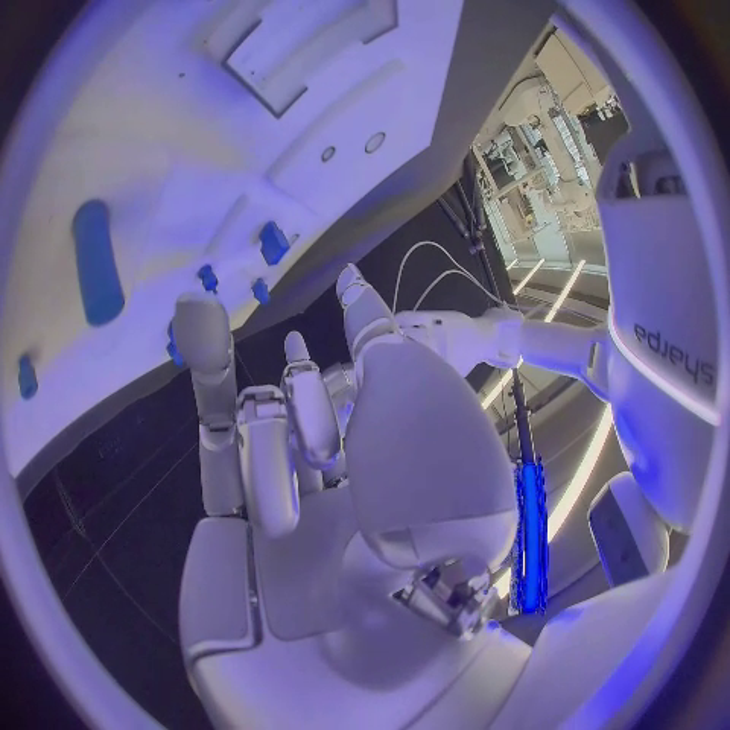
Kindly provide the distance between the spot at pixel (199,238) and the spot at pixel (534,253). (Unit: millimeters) 4918 millimeters
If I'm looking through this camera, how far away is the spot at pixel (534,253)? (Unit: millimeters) 2953 millimeters
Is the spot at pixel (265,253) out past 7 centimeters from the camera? Yes
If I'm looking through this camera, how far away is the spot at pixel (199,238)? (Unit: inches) 4.3 inches
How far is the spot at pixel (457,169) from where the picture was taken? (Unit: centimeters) 38.8 centimeters
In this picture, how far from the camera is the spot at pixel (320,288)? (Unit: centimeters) 63.6 centimeters
